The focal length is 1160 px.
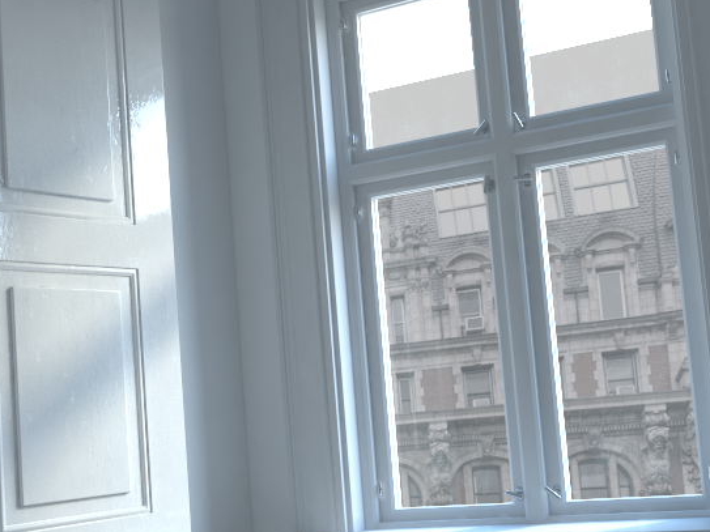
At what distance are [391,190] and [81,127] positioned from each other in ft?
3.01

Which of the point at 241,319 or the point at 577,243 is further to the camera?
the point at 241,319

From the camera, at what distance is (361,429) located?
3.33 meters

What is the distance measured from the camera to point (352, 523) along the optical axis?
3.25 meters

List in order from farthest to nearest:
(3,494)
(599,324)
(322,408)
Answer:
1. (322,408)
2. (599,324)
3. (3,494)

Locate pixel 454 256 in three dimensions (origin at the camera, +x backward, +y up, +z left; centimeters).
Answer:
(-328, 3, -28)

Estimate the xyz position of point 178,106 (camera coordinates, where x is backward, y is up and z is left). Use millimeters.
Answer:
(-3435, 464, 511)

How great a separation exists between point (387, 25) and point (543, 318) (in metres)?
1.01

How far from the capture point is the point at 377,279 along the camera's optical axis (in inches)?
133

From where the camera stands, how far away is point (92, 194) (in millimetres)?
2886

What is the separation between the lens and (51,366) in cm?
272

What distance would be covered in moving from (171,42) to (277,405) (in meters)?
1.11

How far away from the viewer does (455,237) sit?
3284 mm

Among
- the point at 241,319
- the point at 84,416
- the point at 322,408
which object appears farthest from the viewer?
the point at 241,319

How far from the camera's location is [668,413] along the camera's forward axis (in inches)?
115

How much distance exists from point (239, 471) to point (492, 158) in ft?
3.88

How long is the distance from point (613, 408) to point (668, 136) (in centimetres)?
73

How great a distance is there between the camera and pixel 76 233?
2832mm

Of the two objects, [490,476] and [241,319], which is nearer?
[490,476]

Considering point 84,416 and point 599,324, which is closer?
point 84,416

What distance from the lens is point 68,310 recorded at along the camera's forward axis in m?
2.78

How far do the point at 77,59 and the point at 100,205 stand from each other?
1.19 ft

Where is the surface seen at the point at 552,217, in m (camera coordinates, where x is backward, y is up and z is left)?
(-3.14, 0.13, -0.54)
